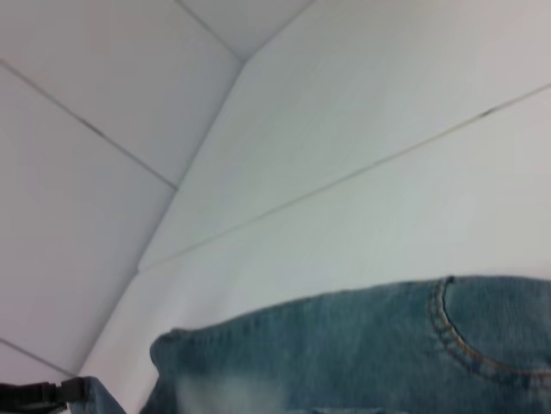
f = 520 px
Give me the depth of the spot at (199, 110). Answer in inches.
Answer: 43.3 in
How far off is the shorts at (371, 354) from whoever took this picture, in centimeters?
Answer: 33.9 cm
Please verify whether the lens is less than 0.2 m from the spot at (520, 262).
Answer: No
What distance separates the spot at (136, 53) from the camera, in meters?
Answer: 1.030 m
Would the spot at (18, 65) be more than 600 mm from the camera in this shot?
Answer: Yes
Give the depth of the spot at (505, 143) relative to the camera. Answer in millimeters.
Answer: 370 mm
